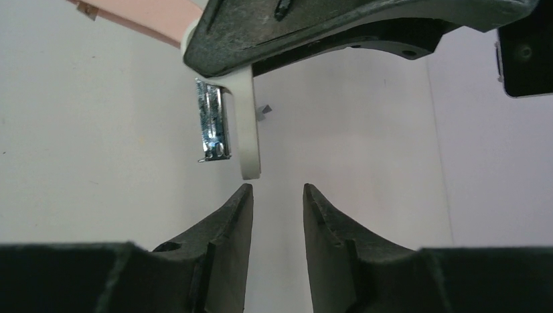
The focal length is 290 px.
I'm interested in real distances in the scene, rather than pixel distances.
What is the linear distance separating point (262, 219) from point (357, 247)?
0.195m

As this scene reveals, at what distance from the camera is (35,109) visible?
0.168m

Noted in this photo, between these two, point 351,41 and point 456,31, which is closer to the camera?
point 351,41

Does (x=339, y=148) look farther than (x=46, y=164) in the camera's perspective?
Yes

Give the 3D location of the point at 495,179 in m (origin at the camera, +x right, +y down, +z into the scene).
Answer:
(0.380, 0.041, 0.489)

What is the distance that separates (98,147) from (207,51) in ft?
0.419

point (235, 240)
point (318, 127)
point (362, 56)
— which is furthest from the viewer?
point (362, 56)

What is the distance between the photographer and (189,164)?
0.735ft

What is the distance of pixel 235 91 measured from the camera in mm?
109

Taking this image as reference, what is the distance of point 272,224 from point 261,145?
0.074 metres

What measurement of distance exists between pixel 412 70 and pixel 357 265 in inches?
21.73

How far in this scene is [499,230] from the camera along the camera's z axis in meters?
0.486

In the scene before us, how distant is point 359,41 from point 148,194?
0.545 ft

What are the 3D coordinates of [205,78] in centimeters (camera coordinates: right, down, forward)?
(-2.7, -2.9, 10.8)

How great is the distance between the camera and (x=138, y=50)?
21.0 centimetres

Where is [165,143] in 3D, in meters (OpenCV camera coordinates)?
(-0.083, -0.009, 0.214)

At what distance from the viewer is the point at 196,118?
0.762 feet

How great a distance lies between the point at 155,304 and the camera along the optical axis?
0.133 feet

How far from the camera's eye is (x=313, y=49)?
134mm

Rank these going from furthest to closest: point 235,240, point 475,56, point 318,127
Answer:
point 475,56 > point 318,127 > point 235,240

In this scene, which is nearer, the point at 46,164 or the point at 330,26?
the point at 330,26

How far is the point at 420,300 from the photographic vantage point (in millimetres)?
34

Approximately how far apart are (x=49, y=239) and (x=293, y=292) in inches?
7.87
